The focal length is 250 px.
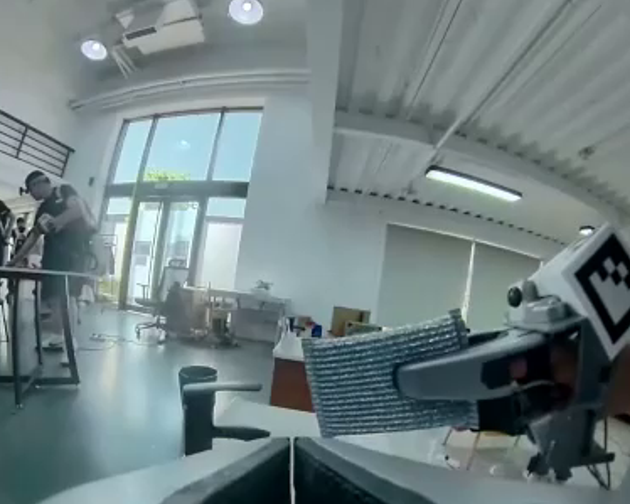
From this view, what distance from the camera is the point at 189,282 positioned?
4195 millimetres

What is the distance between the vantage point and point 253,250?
13.880 feet

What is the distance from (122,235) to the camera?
4437 mm

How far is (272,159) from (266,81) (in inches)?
63.41

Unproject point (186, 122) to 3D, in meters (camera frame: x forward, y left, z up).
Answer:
(4.943, 2.668, 2.921)

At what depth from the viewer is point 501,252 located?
4.41 meters

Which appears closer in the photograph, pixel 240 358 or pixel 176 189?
pixel 240 358

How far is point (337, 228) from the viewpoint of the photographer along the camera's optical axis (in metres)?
4.37

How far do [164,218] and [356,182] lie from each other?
12.085 feet

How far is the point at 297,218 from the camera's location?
435.0 cm

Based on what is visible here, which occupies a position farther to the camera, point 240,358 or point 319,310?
point 319,310

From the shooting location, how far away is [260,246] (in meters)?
4.24

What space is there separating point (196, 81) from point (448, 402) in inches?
235.91

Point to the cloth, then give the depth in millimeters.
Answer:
(386, 376), 169 millimeters

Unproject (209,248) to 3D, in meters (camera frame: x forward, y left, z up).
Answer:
(4.387, 1.904, 0.107)

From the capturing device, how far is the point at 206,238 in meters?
4.43

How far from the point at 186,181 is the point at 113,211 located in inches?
70.26

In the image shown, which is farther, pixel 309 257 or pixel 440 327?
pixel 309 257
